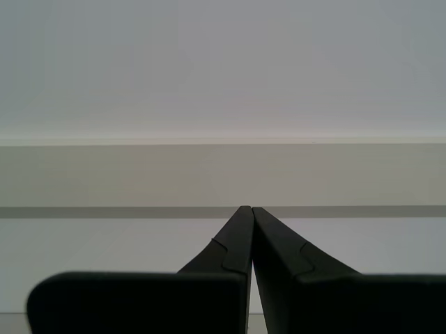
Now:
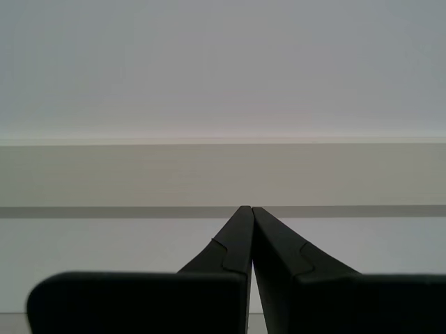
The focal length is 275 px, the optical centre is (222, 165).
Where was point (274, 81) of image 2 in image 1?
[275, 81]
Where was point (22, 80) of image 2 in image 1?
[23, 79]
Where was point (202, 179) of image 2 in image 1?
[203, 180]
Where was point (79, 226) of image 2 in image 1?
[79, 226]
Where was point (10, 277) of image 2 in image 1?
[11, 277]
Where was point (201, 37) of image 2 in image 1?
[203, 37]
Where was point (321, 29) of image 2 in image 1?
[323, 29]
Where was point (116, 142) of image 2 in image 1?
[117, 142]
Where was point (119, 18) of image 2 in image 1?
[120, 18]
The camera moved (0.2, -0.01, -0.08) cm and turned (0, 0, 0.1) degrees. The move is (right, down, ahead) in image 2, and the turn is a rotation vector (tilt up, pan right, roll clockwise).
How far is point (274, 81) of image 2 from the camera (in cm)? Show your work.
In image 1: (275, 81)
Lens distortion: small
Corrected for the turn = (275, 81) rotated by (0, 0, -0.1) degrees = (275, 81)
Parallax in x = 275 - 274 = 1 px, too small to triangulate
Estimated depth ≈ 38.0 cm
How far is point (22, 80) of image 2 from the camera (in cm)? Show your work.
In image 1: (23, 79)
Lens distortion: small
Corrected for the turn = (23, 79) rotated by (0, 0, -0.1) degrees = (23, 79)
Parallax in x = 23 - 22 = 1 px, too small to triangulate
Estimated depth ≈ 39.8 cm
